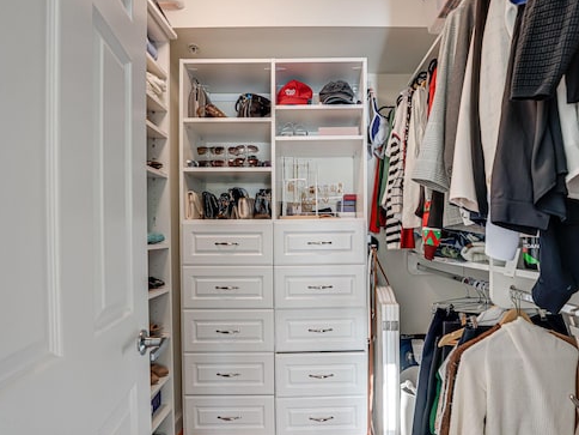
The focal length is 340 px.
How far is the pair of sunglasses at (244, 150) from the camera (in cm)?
191.2
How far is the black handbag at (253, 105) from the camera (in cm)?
181.9
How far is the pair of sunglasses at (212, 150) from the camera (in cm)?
190.7
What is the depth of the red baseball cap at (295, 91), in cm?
180.3
